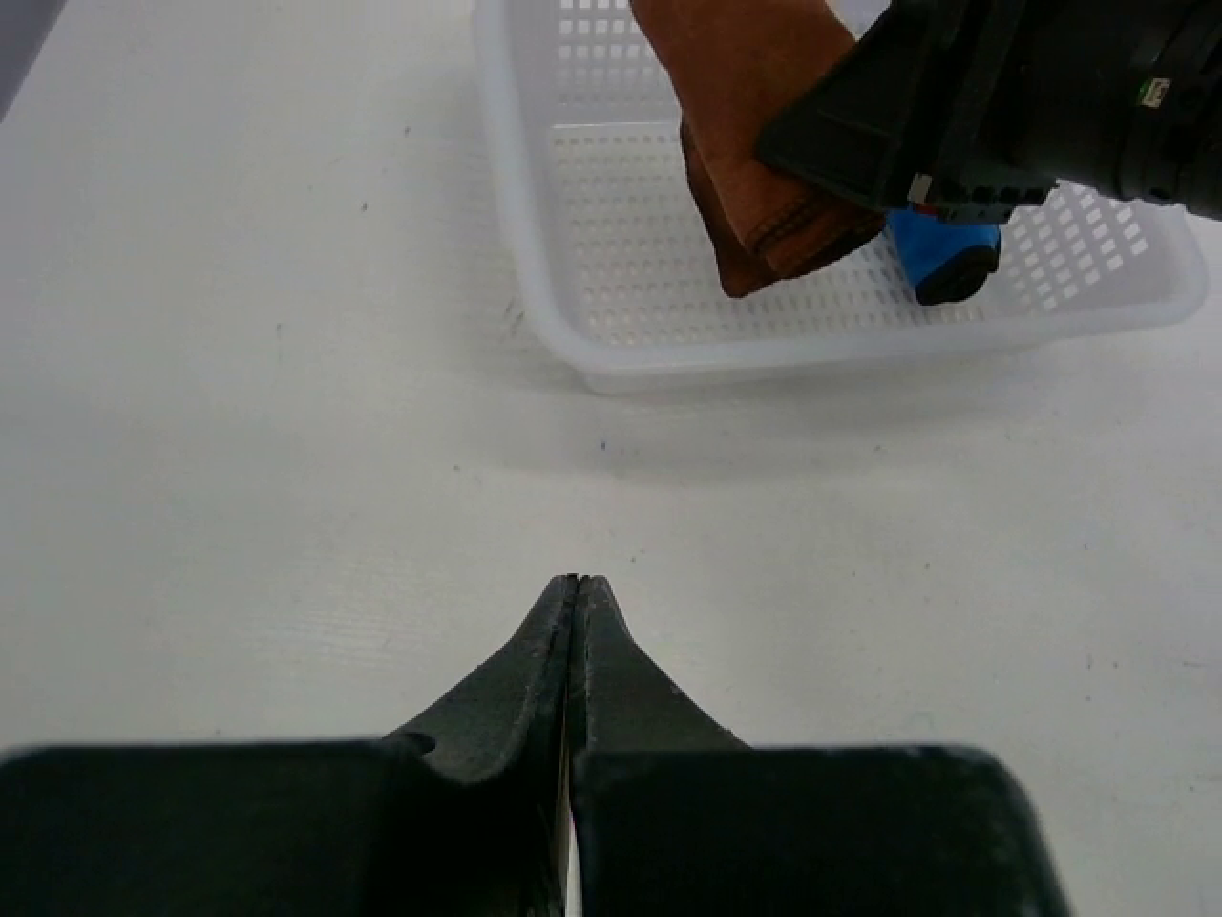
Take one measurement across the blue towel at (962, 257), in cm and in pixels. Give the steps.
Real size ≈ 5.3 cm
Opposite edges: (900, 257), (997, 257)
Size in pixels = 997 - 900 = 97 px
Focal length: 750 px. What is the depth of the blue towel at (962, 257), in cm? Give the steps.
Distance = focal length × real size / size in pixels = 750 × 5.3 / 97 = 41.0 cm
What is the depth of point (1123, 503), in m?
0.438
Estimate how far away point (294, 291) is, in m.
0.399
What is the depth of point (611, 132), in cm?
47.3
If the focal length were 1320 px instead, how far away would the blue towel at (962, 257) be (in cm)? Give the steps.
Distance = focal length × real size / size in pixels = 1320 × 5.3 / 97 = 72.1 cm
